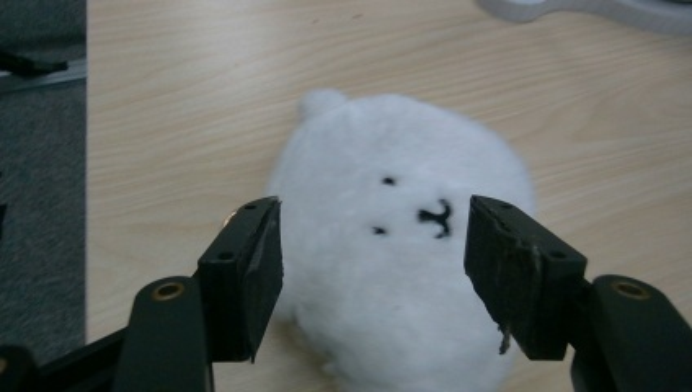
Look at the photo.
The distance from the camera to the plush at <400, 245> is 170 mm.
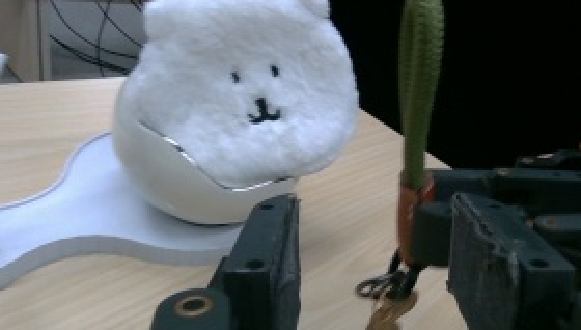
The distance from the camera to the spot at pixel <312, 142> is 309 mm.
